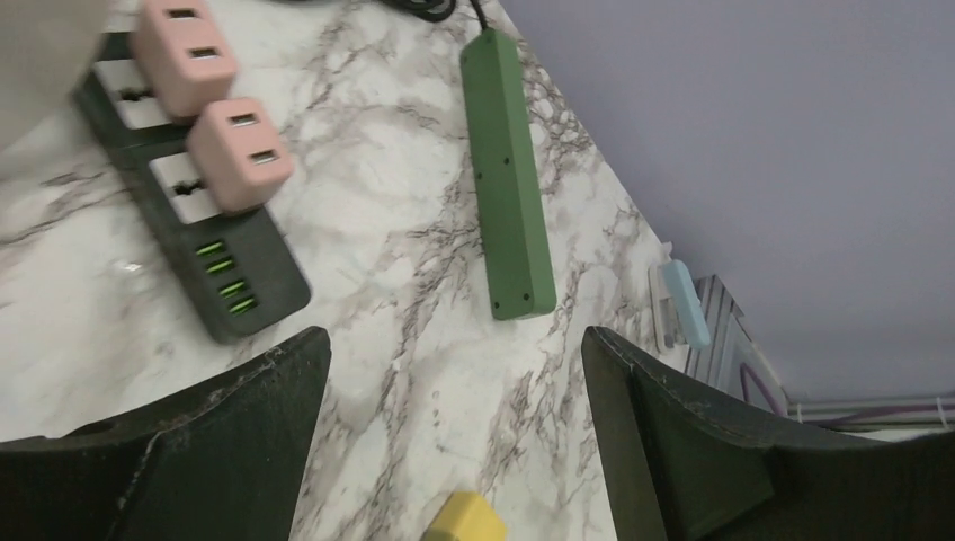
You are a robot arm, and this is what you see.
Does the green power strip located at [499, 124] have a width above 3 centimeters? Answer in JSON.
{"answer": true}
To reach the black power strip located at [226, 253] in this image, which way should the pink block located at [184, 56] go vertically? Answer in JSON.
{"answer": "down"}
If the robot picked up the green power strip located at [499, 124], which horizontal direction would it need to carry it to reach the pink block located at [184, 56]? Answer in JSON.
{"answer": "left"}
